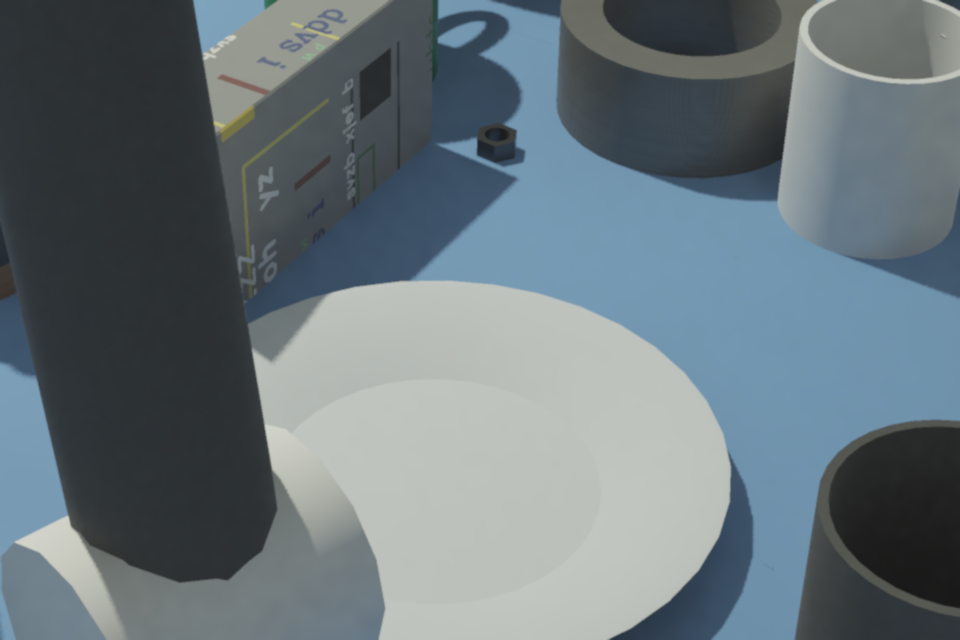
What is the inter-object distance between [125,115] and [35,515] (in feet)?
0.939

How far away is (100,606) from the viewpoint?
503 mm

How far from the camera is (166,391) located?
0.487 metres

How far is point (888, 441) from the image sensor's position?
0.594 meters

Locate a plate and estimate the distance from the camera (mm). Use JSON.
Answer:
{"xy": [500, 455], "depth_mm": 730}

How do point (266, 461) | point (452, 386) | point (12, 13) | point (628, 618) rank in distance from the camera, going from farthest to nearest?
point (452, 386) > point (628, 618) > point (266, 461) > point (12, 13)

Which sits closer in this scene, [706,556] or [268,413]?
[706,556]

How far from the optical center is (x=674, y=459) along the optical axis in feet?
2.351

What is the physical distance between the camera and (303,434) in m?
0.736

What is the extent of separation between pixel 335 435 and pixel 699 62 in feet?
0.772

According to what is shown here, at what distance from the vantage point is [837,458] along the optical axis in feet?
1.912

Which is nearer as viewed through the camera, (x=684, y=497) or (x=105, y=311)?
(x=105, y=311)

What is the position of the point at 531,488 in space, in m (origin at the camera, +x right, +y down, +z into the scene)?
(0.018, 0.057, 0.717)

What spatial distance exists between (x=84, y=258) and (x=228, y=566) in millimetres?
92

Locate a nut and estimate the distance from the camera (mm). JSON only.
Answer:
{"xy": [496, 142], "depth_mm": 879}

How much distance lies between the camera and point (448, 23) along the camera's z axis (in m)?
0.974

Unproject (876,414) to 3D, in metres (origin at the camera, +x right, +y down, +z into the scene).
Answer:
(0.143, 0.034, 0.757)

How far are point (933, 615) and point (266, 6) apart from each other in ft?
1.563

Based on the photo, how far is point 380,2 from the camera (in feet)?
2.694
